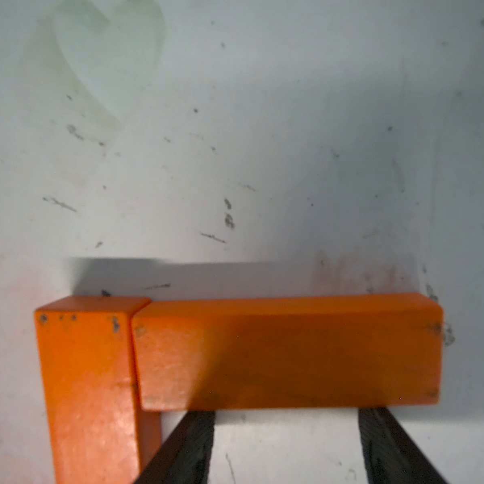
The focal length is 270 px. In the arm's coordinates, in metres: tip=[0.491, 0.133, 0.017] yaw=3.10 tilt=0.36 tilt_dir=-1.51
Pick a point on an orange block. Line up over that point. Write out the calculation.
Orange block: pixel (351, 350)
Going straight down, the gripper lands at: (280, 404)
Gap right in the picture: about 0.020 m
Gap up in the picture: about 0.026 m
Picture right, in the arm's axes = (cos(yaw), sin(yaw)) = (cos(3.10), sin(3.10)) = (-0.999, 0.042)
Picture up, in the arm's axes = (-sin(yaw), cos(yaw)) = (-0.042, -0.999)
Move = gap right * picture right + gap up * picture up = 0.020 * (-0.999, 0.042) + 0.026 * (-0.042, -0.999) = (-0.021, -0.025) m
New position = tip + move = (0.491, 0.133) + (-0.021, -0.025) = (0.470, 0.108) m
Length of the move = sqrt((-0.021)^2 + (-0.025)^2) = 0.033 m
Lined up already (within 0.02 m)? 0.033 >= 0.02, so no
